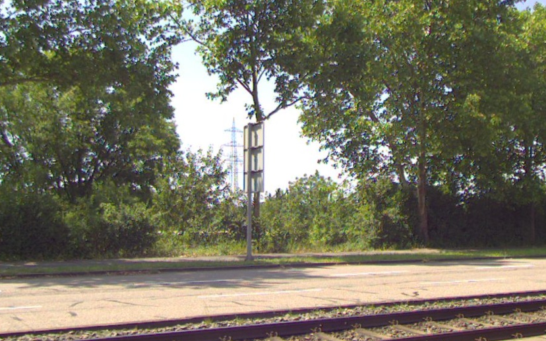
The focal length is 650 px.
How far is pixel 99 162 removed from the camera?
206 ft

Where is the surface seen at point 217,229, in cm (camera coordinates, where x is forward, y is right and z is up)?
(2859, -247, -252)

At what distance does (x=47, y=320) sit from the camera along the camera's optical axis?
8553mm

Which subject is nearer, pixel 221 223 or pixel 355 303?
pixel 355 303

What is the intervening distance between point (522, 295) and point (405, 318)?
12.6 feet

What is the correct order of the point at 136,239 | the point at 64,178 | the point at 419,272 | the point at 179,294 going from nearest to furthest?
the point at 179,294 < the point at 419,272 < the point at 136,239 < the point at 64,178

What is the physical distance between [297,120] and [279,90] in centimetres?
1212

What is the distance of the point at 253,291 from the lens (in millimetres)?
12583

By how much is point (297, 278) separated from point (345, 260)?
695cm

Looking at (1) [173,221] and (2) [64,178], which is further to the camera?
(2) [64,178]

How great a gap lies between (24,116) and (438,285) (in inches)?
1757

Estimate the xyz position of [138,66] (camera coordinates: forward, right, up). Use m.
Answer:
(21.14, -4.39, 3.22)

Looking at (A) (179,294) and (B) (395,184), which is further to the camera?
(B) (395,184)

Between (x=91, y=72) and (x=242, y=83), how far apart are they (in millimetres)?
9672

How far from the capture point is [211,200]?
31.2 meters

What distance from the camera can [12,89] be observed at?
2026 inches

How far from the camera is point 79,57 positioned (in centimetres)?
2206

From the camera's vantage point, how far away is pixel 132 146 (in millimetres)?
57878

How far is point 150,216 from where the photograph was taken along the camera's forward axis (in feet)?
85.7

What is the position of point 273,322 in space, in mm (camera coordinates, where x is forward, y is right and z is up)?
(8162, -3, -1853)

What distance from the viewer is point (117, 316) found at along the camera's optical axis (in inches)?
360

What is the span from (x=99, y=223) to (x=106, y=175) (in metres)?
31.1

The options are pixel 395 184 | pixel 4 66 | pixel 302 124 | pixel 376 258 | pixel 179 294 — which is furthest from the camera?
pixel 302 124
